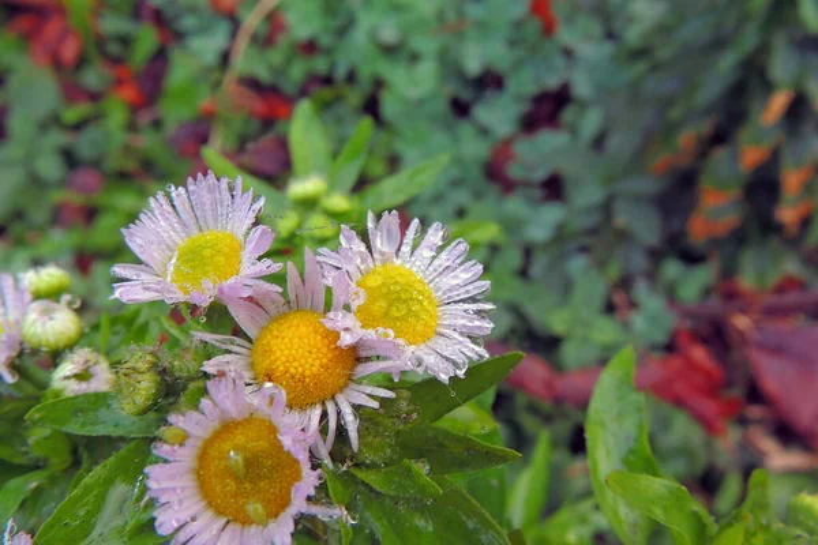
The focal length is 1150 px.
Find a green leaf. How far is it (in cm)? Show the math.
Location: (94, 417)
Edge pixels: (32, 410), (161, 424)
Size in the image = sqrt((161 - 32)**2 + (424 - 410)**2) = 130 px
Actual size ~ 1.3 cm
Depth = focal length * actual size / size in the image = 1150 * 1.3 / 130 = 11.5 cm
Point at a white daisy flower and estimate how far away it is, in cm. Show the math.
Location: (303, 354)
Edge pixels: (229, 300), (376, 406)
Size in the image = sqrt((376 - 229)**2 + (406 - 300)**2) = 181 px
Actual size ~ 1.7 cm
Depth = focal length * actual size / size in the image = 1150 * 1.7 / 181 = 10.8 cm
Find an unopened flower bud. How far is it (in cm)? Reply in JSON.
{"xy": [83, 374], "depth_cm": 11.7}
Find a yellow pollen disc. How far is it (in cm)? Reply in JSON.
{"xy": [252, 476], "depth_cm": 10.6}
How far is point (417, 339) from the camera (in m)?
0.111
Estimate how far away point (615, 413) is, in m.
0.133
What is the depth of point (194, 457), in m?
0.106
